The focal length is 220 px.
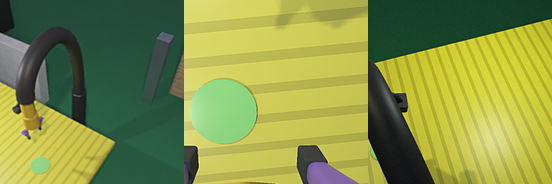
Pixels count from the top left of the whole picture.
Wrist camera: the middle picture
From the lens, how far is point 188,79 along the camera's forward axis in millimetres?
259

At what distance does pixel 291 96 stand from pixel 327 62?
0.062 m

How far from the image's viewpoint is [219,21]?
9.82 inches

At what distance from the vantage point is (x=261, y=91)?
10.92 inches

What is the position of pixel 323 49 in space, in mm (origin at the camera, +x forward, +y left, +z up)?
(277, -56, 52)

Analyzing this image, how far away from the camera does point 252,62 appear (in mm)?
267

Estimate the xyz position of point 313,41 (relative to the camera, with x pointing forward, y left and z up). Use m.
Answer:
(0.273, -0.044, 0.060)

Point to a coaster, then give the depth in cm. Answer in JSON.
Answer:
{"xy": [222, 111], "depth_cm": 27.1}

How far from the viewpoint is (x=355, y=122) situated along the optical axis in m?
0.308

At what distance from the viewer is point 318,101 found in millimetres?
293

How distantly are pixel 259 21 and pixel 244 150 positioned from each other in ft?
0.544

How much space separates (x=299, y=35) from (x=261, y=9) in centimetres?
5.3

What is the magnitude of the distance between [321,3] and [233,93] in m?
0.147

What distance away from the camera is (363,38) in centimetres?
28.2

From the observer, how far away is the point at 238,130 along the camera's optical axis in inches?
11.05
